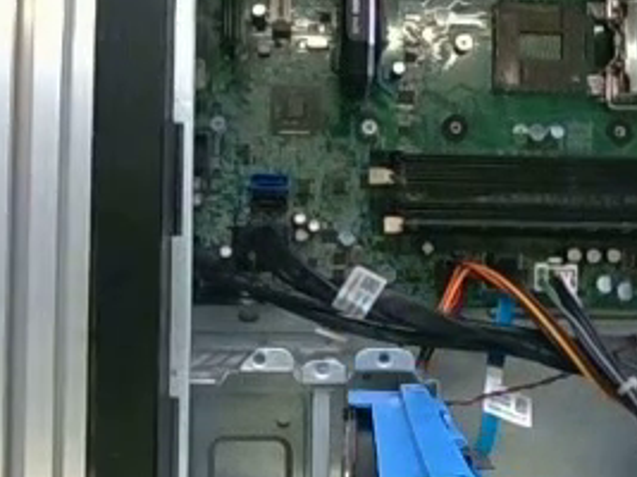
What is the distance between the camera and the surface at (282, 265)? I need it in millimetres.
361
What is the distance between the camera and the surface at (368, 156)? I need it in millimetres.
419
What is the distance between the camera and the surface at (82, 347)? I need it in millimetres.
429
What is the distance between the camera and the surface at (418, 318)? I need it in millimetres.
348
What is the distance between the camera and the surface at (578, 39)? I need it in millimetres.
423
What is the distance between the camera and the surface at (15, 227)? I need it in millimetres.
434
